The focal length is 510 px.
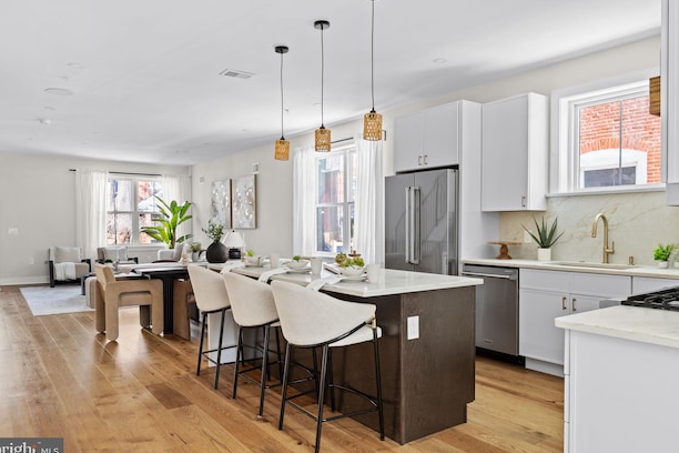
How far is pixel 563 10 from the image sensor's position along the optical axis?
3404 millimetres

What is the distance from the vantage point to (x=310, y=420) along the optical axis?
3.03 metres

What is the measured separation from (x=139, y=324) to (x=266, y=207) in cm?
324

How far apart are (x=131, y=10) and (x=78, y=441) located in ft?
8.77

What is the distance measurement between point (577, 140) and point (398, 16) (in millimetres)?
2042

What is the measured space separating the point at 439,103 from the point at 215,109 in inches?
106

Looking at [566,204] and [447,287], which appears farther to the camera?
[566,204]

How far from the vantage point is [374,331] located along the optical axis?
266cm

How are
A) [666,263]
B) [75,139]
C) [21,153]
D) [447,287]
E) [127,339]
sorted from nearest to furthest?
1. [447,287]
2. [666,263]
3. [127,339]
4. [75,139]
5. [21,153]

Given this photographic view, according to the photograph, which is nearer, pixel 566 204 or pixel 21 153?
pixel 566 204

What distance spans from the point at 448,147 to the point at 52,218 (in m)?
8.80

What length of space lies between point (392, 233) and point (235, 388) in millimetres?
2334

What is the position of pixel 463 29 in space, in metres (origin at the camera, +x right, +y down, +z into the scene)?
(0.90, -1.44, 3.73)

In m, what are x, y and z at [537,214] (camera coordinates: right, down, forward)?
(1.80, -0.11, 4.65)

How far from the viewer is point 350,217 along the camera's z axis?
694 centimetres

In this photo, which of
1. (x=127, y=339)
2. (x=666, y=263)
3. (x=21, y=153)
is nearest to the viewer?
(x=666, y=263)

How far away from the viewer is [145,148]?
363 inches

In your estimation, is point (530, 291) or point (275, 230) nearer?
point (530, 291)

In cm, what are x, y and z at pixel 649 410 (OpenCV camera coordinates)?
(92, 54, 151)

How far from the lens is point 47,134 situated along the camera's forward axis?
7.96 m

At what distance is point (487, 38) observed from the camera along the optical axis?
3.91 m

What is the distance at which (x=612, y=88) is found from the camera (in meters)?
4.10

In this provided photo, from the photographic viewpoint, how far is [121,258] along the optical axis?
10.5 meters
